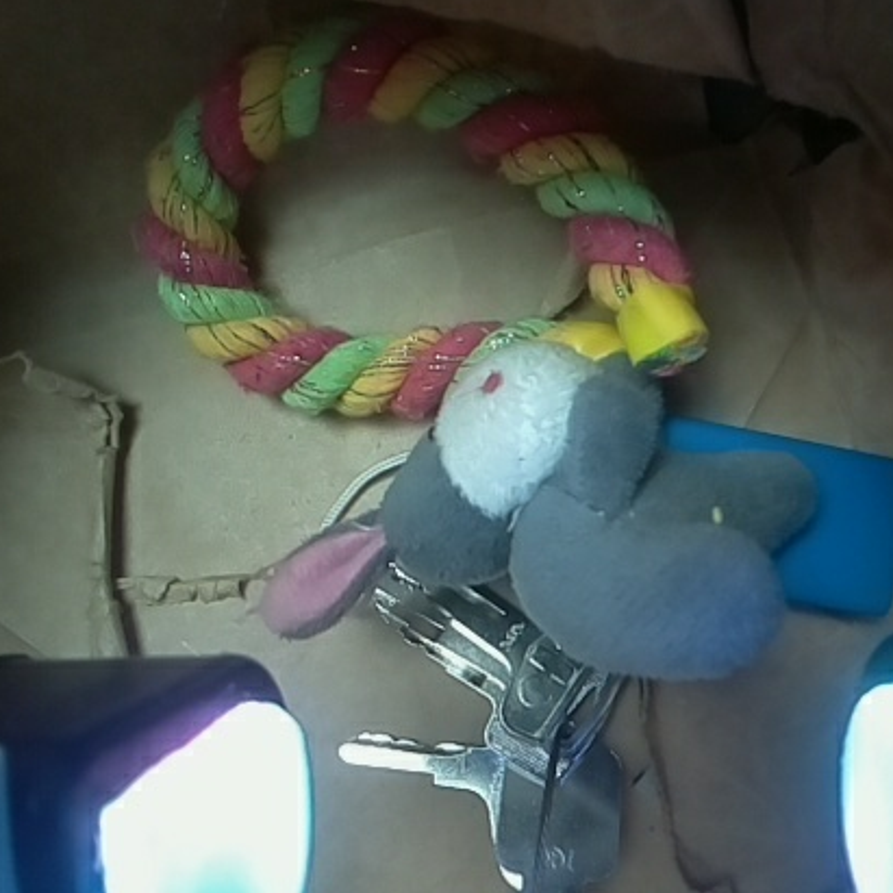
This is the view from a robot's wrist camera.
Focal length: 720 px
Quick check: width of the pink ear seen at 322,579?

13 millimetres.

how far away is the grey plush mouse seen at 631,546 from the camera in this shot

87 millimetres.

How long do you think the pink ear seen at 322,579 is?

23 millimetres.

